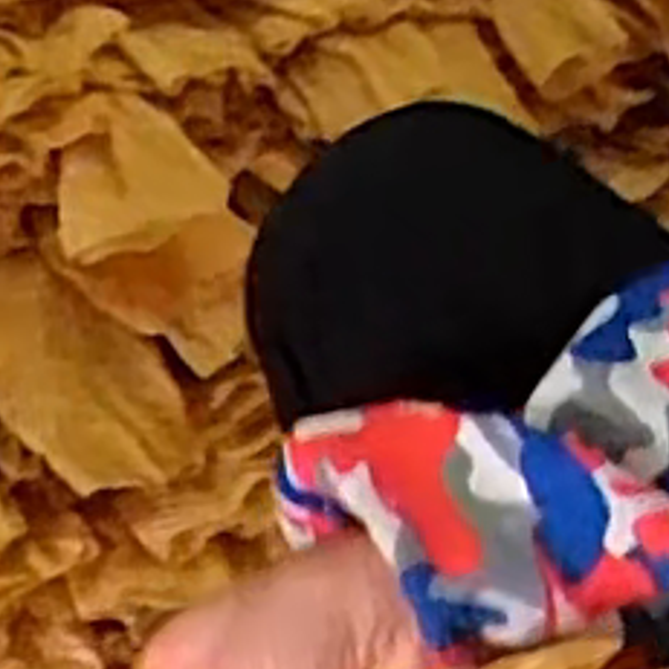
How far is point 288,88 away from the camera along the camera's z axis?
77.5cm

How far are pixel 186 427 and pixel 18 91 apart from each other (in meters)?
0.162

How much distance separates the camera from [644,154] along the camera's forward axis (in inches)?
34.48

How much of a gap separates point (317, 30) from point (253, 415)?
0.178 metres

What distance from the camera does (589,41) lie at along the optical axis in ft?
2.599

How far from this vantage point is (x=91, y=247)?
27.93 inches

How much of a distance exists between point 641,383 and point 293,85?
347mm

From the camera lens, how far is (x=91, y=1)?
772 millimetres

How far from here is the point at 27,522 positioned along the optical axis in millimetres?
735

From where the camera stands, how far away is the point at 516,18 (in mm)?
805

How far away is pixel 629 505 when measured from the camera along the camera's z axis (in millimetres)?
442

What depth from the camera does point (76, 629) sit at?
0.760m

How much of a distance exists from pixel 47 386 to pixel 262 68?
0.579 ft

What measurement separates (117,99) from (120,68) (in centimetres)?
1.6

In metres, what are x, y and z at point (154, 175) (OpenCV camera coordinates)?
(-0.076, -0.067, 0.710)

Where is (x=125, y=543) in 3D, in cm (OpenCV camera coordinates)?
(-9.4, 9.4, 74.4)

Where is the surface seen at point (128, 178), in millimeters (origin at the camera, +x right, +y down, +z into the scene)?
(-87, -66, 710)
